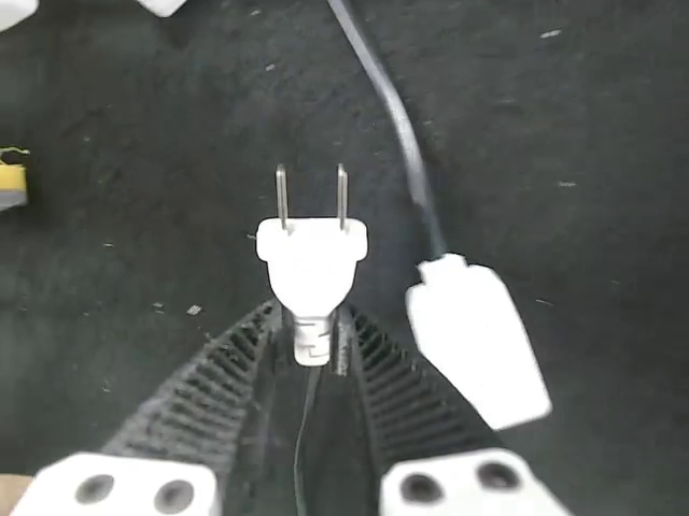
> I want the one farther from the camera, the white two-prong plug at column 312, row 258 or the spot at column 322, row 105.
the spot at column 322, row 105
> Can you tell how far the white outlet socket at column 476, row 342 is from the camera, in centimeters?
15.0 cm
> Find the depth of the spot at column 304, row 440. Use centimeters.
18.1 cm
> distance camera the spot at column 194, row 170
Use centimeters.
16.8 cm
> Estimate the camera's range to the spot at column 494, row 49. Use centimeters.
15.1 cm
